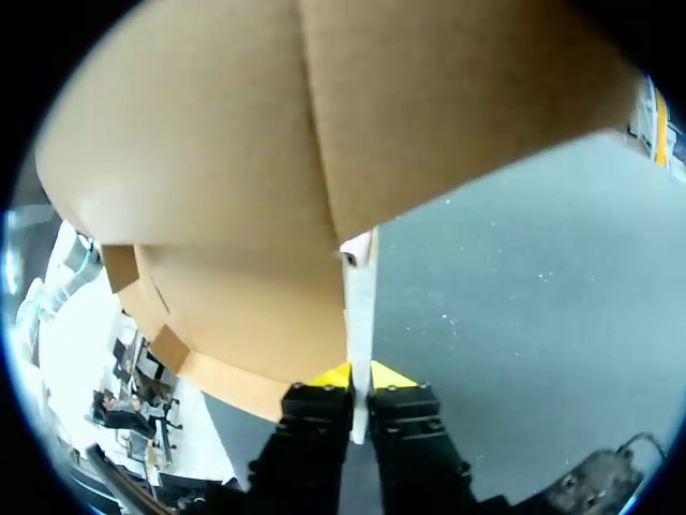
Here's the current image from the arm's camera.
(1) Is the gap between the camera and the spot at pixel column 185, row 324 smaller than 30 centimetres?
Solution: Yes.
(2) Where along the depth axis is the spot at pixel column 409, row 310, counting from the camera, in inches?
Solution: The spot at pixel column 409, row 310 sits about 7.5 inches away.
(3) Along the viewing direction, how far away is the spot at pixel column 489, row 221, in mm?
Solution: I'd estimate 196 millimetres.
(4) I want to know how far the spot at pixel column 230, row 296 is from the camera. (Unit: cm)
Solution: 11.6 centimetres, roughly.
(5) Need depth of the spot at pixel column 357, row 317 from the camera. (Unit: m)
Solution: Roughly 0.070 metres from the viewpoint.
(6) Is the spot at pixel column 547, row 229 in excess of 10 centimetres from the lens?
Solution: Yes.
